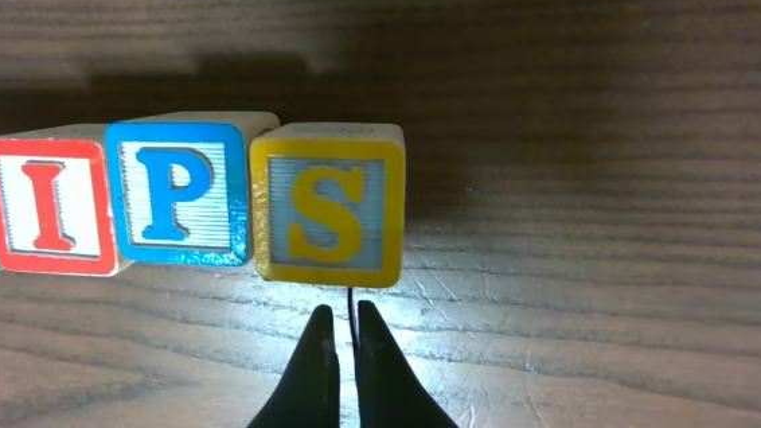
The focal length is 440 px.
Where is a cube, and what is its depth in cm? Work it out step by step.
Pixel: (328, 166)
Edges: (254, 205), (404, 205)
Span in pixels = 404 - 254 = 150 px
True span ≈ 2.9 cm
Distance from the camera = focal length · true span / span in pixels = 440 · 2.9 / 150 = 8.5 cm
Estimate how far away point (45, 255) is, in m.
0.097
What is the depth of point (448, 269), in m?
0.116
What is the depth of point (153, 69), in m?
0.115
